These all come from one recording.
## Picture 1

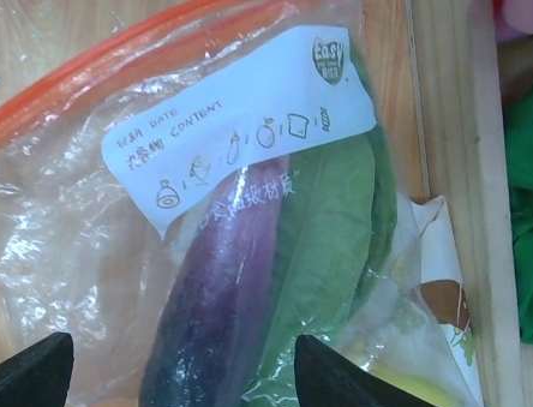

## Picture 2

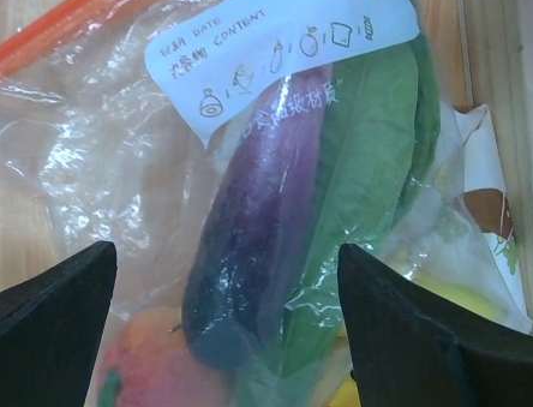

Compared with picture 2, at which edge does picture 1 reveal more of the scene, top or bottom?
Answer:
top
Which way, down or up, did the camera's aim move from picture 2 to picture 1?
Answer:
up
